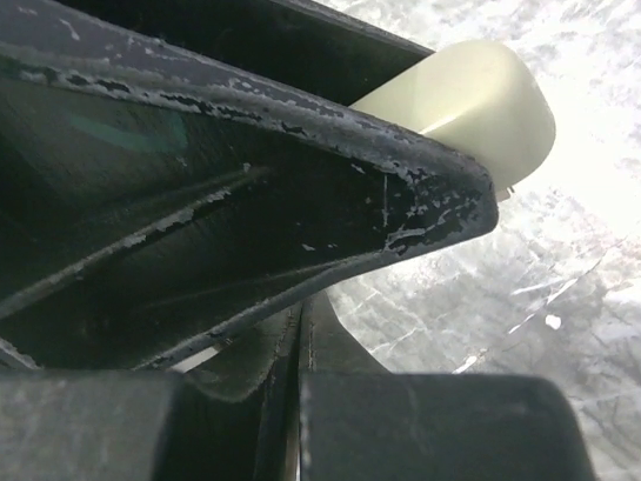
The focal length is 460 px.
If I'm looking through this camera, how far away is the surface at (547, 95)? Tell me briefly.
Around 9.3 inches.
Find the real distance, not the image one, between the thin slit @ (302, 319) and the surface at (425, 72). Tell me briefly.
~2.4 inches
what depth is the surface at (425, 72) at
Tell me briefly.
Somewhere near 3.2 inches.
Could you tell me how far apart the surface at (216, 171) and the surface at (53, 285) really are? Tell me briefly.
Estimated: 1.2 inches.
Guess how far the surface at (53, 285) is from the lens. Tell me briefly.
The surface at (53, 285) sits about 2.8 inches away.
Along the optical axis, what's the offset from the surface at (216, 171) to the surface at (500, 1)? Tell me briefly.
Depth difference is 7.7 inches.
